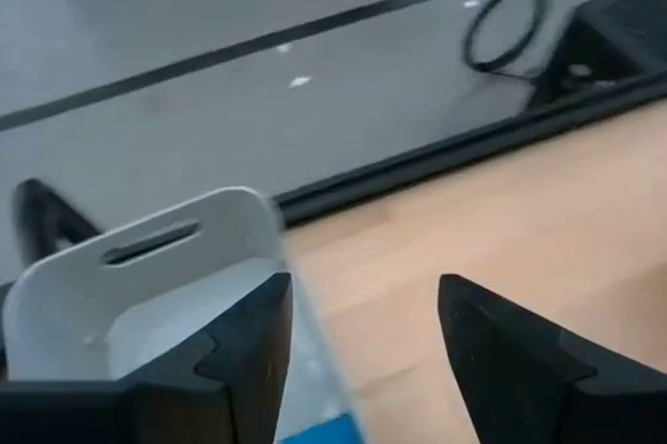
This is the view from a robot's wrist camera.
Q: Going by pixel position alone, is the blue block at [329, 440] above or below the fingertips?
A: below
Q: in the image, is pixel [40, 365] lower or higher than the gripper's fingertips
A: lower
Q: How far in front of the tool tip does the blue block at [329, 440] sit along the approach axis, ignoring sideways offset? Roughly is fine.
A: approx. 8 cm
